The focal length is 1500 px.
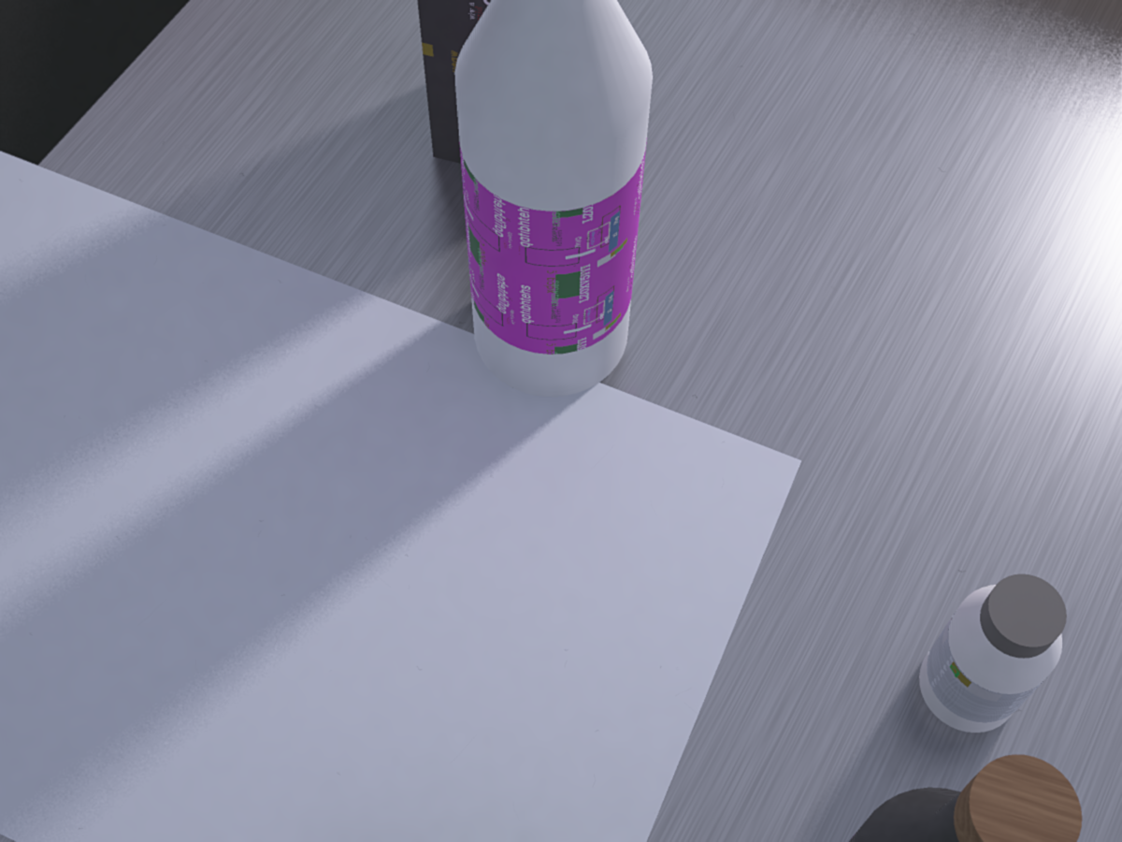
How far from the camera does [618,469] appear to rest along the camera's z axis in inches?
27.69

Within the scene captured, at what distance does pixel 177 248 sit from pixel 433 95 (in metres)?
0.152

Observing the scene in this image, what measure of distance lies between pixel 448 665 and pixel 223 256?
24.7cm

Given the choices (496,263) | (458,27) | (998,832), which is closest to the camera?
(998,832)

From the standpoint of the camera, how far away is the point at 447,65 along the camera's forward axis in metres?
0.722

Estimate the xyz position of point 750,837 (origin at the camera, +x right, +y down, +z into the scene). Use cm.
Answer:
(7.9, 17.4, 62.4)

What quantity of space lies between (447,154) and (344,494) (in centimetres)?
19.9

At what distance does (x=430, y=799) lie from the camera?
2.064 feet

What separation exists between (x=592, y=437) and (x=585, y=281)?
10.0 centimetres

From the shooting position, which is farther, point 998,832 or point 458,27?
point 458,27

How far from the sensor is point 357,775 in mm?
634

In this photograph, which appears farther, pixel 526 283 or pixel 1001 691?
pixel 526 283

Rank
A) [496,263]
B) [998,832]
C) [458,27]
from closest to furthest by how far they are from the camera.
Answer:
[998,832]
[496,263]
[458,27]

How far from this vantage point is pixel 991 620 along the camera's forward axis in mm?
576

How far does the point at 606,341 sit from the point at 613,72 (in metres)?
0.174

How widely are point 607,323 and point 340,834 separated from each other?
9.86 inches

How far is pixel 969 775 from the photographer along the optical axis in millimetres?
638

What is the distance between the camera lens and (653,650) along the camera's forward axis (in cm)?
66.1

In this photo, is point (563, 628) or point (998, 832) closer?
point (998, 832)

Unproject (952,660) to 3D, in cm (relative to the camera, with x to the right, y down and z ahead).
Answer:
(15.9, 9.7, 60.8)

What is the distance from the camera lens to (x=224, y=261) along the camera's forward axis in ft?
2.481

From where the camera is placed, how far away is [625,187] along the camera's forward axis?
1.959ft

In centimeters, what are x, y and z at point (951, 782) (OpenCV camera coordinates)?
(16.6, 15.4, 63.6)
